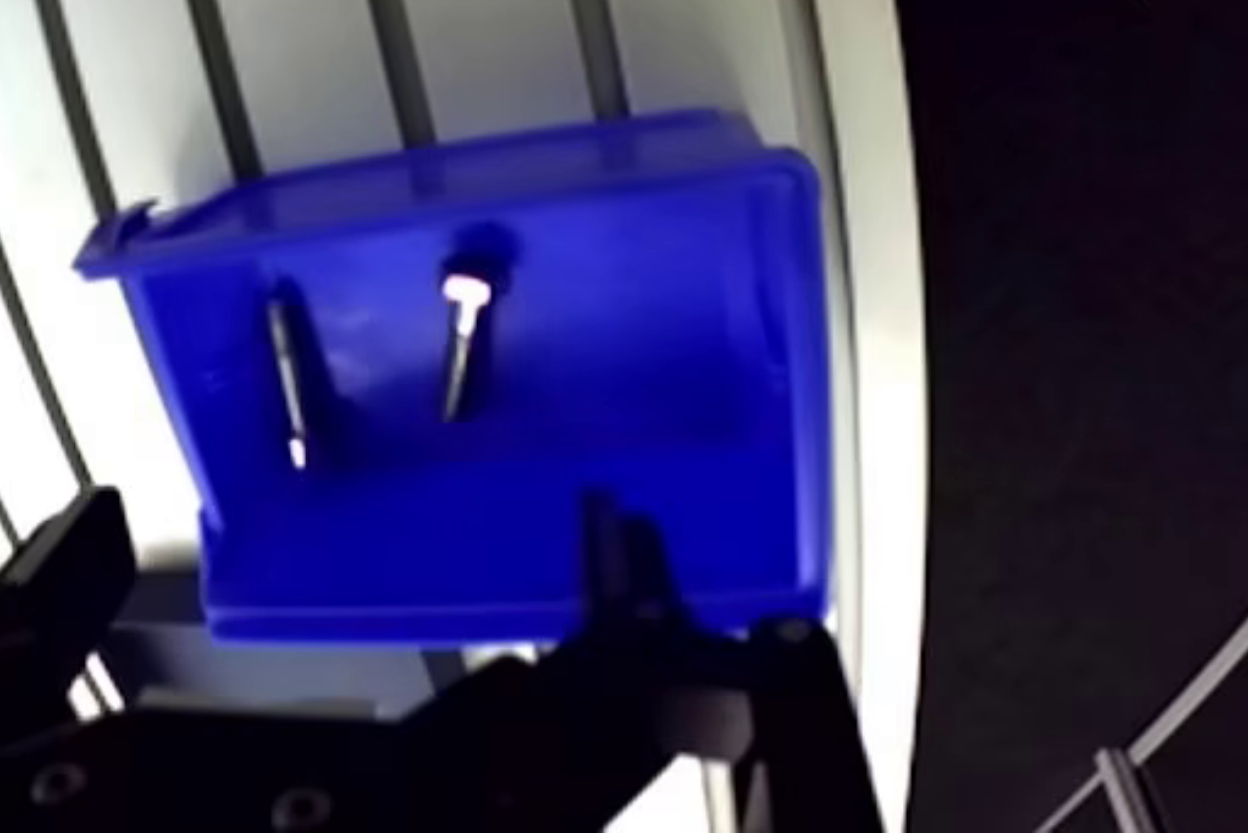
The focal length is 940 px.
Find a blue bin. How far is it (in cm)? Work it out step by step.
Position in the image: (379, 538)
Edges: (443, 148), (471, 641)
Size in the image = √((471 − 443)² + (641 − 148)²) = 494 px
Actual size ≈ 11.8 cm
Distance from the camera = focal length × actual size / size in the image = 940 × 11.8 / 494 = 22.5 cm
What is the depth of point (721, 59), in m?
0.215
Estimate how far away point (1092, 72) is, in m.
0.967
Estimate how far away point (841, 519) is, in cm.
27.0
